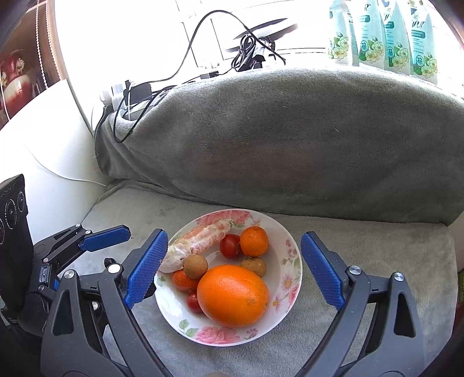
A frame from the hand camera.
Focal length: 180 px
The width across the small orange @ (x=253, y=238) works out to 0.032 metres.
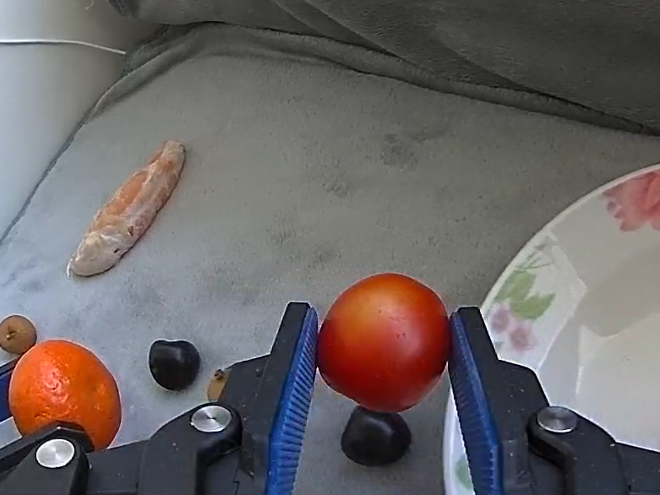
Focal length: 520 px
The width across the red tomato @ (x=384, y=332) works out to 0.030 metres.
